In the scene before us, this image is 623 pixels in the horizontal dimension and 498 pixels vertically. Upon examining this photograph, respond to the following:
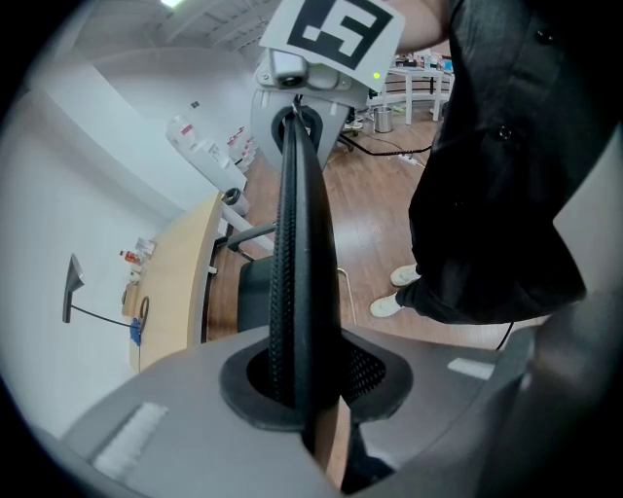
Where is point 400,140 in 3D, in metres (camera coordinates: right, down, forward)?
(1.116, -1.327, 1.395)

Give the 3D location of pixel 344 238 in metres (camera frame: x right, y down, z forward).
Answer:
(0.266, -0.068, 1.132)

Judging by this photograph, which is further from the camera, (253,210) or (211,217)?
(253,210)

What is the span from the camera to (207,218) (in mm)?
545

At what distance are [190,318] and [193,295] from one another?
8.0 centimetres

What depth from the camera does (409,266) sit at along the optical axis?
0.826 m

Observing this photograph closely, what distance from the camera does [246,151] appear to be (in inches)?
90.42

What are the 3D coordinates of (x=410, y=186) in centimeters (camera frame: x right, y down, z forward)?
(89.9, -55.2, 110.8)

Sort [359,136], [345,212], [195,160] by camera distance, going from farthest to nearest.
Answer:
[359,136] → [195,160] → [345,212]

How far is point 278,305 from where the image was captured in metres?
0.062

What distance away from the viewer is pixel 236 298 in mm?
1279

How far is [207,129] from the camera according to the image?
1735 mm

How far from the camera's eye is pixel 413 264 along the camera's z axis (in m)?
0.878

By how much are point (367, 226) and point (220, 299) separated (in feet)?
5.179

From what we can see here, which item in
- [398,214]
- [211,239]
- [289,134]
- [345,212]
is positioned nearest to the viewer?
[289,134]

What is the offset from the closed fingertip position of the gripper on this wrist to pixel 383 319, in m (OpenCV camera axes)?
(0.451, 0.404, 0.702)

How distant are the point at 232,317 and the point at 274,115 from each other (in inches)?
60.21

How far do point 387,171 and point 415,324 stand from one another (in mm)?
1344

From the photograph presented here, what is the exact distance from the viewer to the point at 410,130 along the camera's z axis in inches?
56.09

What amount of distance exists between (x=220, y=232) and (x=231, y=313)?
0.883 metres

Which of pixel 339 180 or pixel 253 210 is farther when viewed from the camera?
pixel 253 210

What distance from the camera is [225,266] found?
59.08 inches

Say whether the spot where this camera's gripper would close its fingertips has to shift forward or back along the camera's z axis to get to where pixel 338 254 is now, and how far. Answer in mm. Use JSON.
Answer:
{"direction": "forward", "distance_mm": 986}

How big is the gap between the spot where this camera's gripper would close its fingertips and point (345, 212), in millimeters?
1211

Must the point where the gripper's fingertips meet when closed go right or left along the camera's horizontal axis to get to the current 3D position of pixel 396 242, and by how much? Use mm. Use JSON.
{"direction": "right", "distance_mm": 620}

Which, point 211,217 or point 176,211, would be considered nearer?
point 211,217

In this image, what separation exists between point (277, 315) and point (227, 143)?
3257mm
